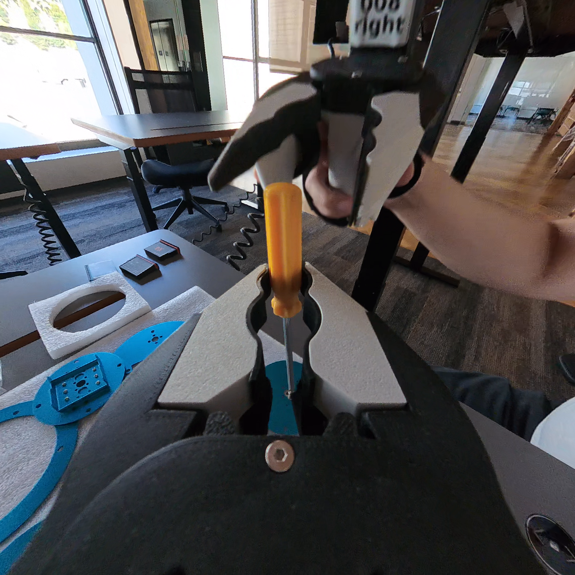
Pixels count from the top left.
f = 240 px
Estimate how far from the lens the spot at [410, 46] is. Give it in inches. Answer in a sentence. The depth at the spot at [410, 46] is 6.4 in.
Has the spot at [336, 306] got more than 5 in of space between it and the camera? No
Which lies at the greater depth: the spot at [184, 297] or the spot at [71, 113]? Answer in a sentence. Between the spot at [184, 297] and the spot at [71, 113], the more distant from the lens is the spot at [71, 113].
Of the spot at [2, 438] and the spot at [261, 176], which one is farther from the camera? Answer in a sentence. Checking the spot at [261, 176] against the spot at [2, 438], the farther from the camera turns out to be the spot at [2, 438].
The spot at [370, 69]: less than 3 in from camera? No
